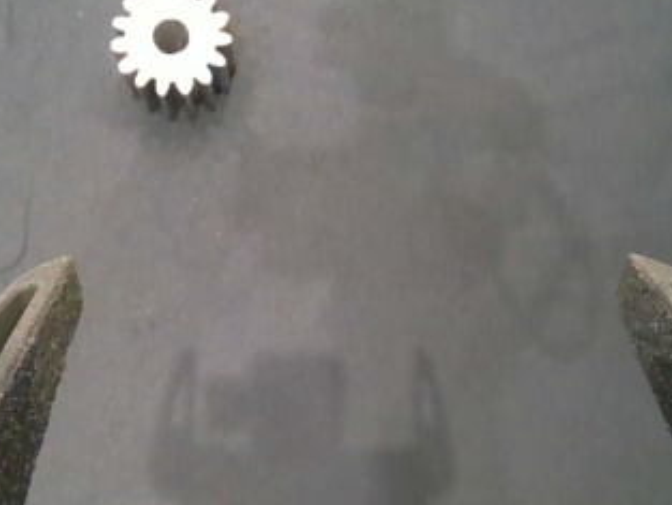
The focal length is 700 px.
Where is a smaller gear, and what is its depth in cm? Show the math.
Location: (172, 44)
Edges: (115, 53), (230, 40)
Size in pixels = sqrt((230 - 115)^2 + (53 - 40)^2) = 116 px
Physical size ≈ 4.8 cm
Distance from the camera = focal length * physical size / size in pixels = 700 * 4.8 / 116 = 29.0 cm
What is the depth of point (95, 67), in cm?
31.7
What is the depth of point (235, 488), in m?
0.308
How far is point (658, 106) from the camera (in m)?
0.319
